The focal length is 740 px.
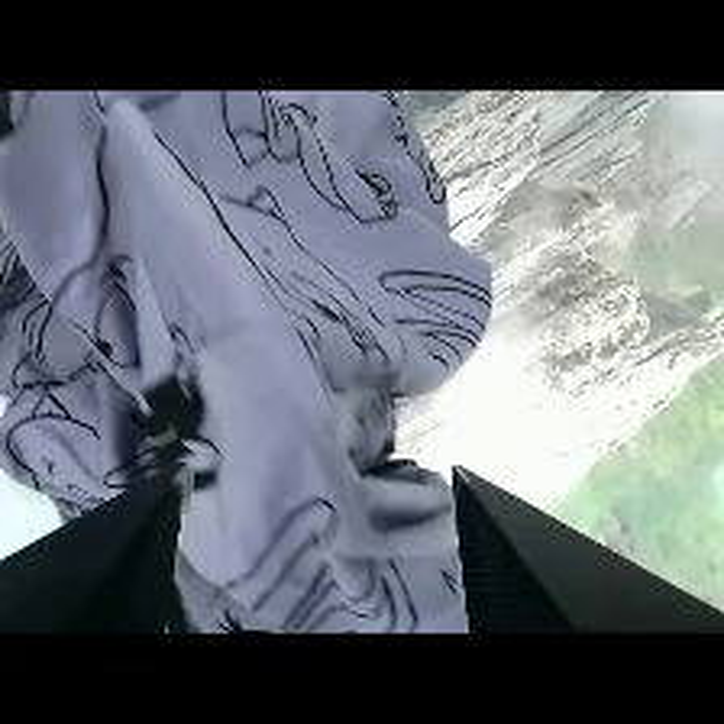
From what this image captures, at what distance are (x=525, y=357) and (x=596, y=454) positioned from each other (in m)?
0.07

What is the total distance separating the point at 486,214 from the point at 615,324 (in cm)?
11.0

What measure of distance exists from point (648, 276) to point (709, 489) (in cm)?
13.3

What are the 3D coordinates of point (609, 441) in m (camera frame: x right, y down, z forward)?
(0.167, 0.022, 0.420)

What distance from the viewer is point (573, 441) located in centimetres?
42.4

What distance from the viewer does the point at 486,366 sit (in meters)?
0.45

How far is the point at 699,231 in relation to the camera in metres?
0.45

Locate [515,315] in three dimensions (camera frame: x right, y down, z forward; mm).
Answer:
(124, -54, 459)

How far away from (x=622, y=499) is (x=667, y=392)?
0.07 m

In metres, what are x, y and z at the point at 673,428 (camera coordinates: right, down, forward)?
(0.200, 0.015, 0.413)

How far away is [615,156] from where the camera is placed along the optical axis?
0.48 m

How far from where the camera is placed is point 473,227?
48.4 centimetres

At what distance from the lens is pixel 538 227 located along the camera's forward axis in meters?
0.47

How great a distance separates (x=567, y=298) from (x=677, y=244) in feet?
0.24

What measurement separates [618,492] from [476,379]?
10.3cm

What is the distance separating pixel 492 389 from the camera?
446mm

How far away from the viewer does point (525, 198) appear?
0.48 metres

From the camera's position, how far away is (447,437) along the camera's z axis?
44.4cm
